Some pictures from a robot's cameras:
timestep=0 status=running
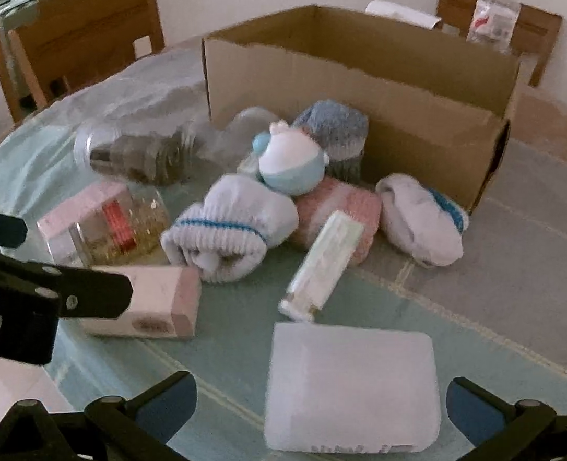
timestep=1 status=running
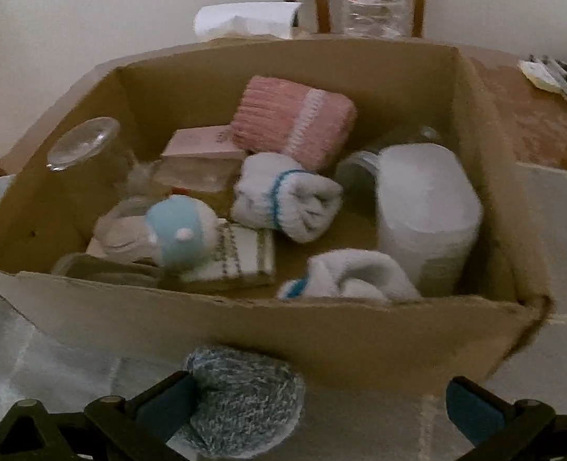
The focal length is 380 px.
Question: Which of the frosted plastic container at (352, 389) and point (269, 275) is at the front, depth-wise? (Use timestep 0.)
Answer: frosted plastic container at (352, 389)

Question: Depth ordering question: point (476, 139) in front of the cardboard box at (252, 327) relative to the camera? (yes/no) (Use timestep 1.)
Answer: no

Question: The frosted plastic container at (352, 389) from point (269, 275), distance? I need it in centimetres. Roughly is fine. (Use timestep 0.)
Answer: 12

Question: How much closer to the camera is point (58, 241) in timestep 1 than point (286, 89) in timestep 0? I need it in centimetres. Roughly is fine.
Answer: 7

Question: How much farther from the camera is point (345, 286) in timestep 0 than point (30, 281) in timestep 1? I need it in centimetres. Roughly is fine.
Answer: 11

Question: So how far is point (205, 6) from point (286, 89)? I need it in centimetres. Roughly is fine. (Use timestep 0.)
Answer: 161

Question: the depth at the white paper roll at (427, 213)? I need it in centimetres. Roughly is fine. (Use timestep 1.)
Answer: 17

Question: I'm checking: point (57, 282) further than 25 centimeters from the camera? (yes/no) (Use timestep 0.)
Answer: no

